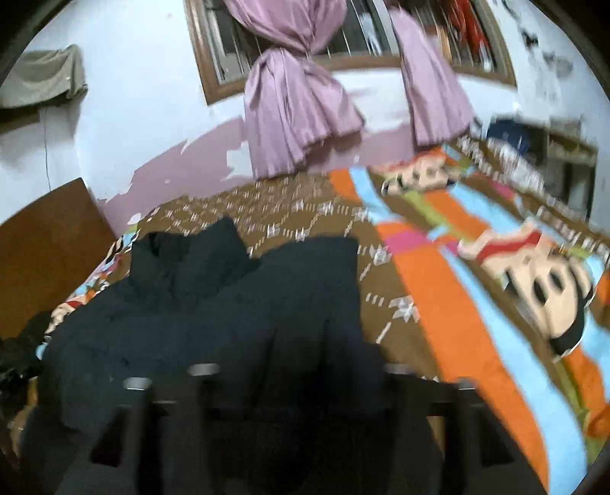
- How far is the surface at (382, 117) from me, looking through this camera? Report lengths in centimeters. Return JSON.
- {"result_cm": 83.5}
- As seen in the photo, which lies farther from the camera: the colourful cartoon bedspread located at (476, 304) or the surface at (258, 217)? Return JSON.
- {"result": "surface at (258, 217)"}
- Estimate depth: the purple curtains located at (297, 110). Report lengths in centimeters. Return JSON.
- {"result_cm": 75.1}
